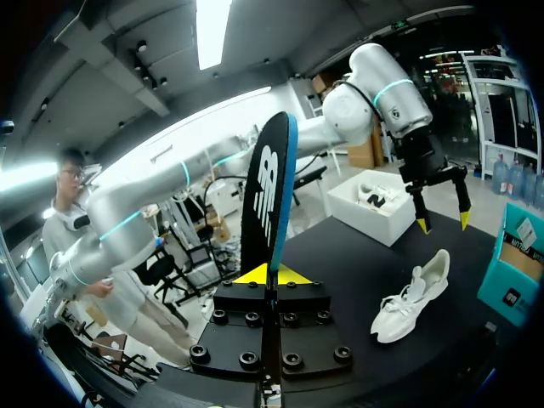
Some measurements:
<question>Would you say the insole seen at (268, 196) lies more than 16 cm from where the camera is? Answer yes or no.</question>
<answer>No</answer>
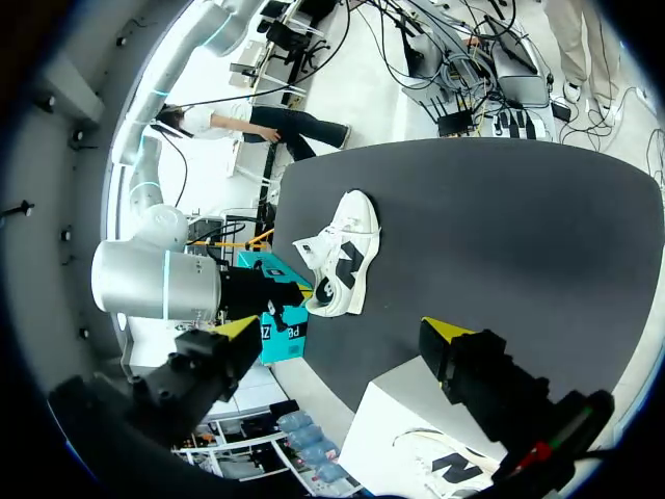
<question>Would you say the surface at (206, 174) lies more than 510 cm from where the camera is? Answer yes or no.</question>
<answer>No</answer>
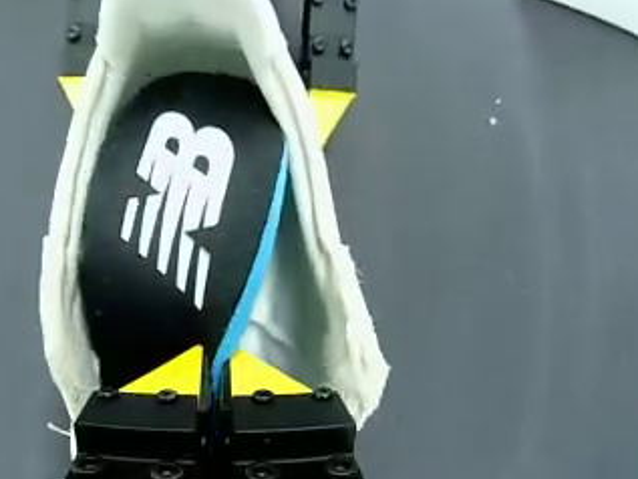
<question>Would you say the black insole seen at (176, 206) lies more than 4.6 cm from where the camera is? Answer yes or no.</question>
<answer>Yes</answer>
